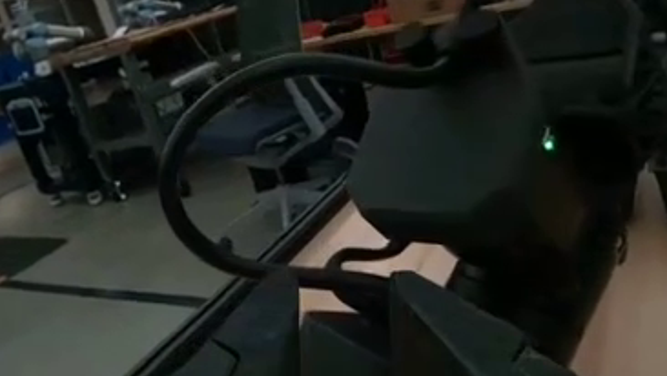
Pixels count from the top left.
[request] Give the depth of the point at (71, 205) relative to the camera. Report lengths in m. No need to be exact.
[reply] 4.0m
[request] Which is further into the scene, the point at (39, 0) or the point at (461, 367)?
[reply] The point at (39, 0)
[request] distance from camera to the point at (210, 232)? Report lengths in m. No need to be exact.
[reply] 3.0m
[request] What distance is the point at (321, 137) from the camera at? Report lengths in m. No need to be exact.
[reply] 2.5m
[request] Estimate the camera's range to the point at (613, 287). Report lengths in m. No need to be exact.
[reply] 0.4m
